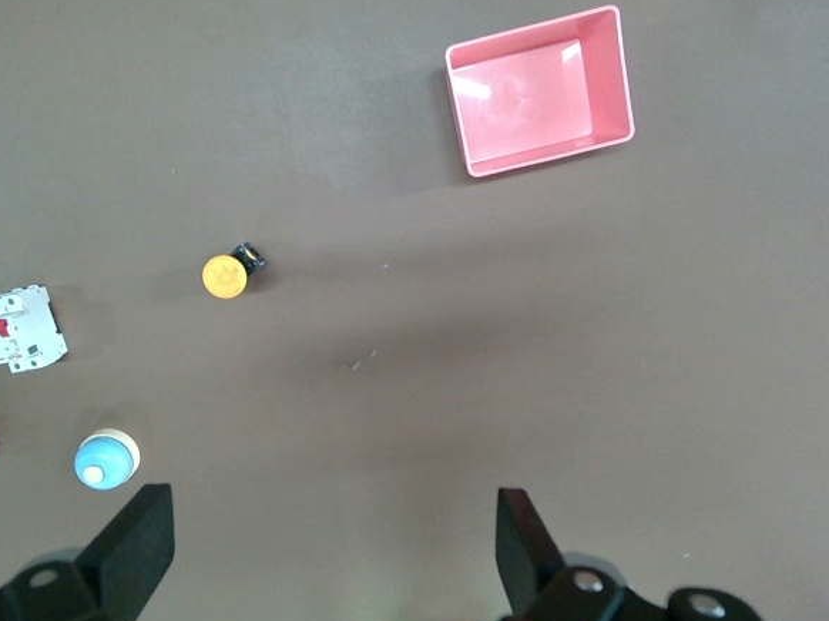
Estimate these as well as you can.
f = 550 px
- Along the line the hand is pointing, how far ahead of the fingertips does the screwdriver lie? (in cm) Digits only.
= No screwdriver in view.
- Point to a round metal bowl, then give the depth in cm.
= Not found.
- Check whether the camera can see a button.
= Yes.
